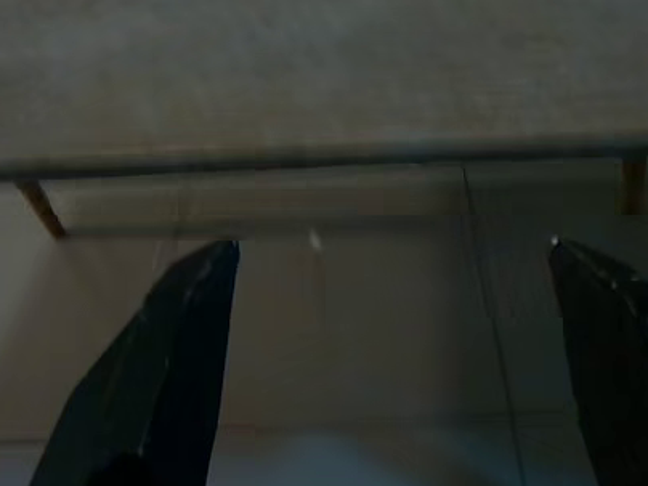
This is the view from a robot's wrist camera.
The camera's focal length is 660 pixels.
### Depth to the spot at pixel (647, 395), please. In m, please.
about 0.077 m

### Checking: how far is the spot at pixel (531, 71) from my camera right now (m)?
about 0.258 m

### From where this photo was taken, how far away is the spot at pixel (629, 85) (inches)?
about 9.6 in

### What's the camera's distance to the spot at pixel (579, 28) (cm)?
about 27.6 cm

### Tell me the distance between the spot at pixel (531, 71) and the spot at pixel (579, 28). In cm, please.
about 4.2 cm

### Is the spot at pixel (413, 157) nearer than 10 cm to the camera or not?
no

